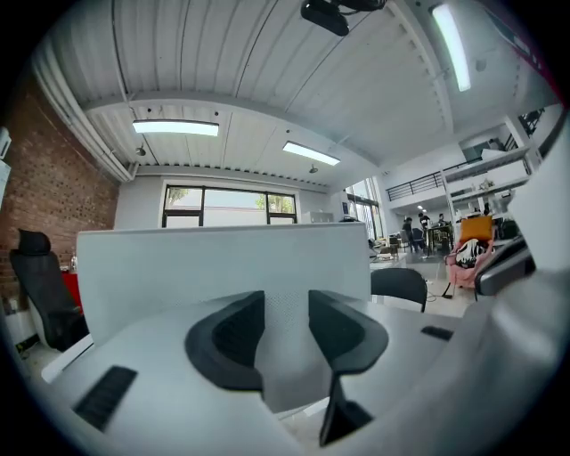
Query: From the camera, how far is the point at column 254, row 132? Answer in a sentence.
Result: Relative to the camera, the point at column 254, row 132 sits at a depth of 1.93 m.
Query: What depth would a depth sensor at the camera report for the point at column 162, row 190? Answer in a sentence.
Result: The camera depth at the point at column 162, row 190 is 2.31 m.
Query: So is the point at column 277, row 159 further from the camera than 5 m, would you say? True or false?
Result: false
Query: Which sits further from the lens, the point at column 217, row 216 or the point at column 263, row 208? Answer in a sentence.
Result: Of the point at column 263, row 208 and the point at column 217, row 216, the more remote from the camera is the point at column 263, row 208.
